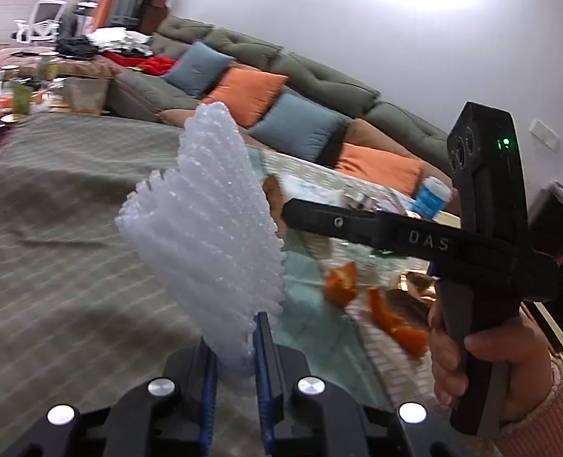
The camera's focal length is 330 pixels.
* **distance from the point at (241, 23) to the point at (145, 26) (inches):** 46.7
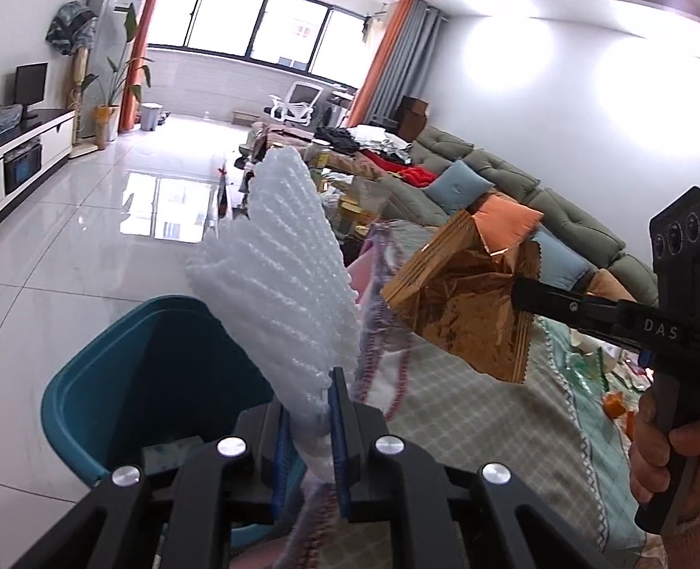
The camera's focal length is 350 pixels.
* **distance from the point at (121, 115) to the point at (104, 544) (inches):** 146.4
